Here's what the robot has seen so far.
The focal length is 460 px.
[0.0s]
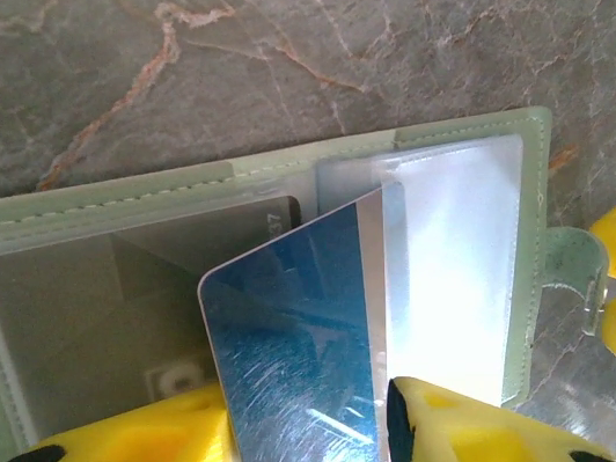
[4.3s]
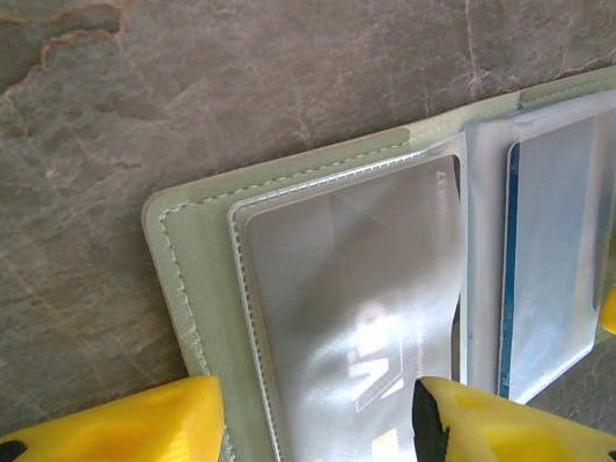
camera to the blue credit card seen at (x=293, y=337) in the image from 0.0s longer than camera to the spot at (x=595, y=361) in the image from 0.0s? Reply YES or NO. NO
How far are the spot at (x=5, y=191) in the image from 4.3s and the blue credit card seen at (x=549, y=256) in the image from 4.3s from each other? 0.136 m
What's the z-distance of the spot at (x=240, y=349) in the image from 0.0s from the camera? 0.080 m
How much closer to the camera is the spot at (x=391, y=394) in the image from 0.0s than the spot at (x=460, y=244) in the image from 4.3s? 0.025 m
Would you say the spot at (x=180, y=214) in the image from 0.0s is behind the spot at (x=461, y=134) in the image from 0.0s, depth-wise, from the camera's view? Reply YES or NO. NO
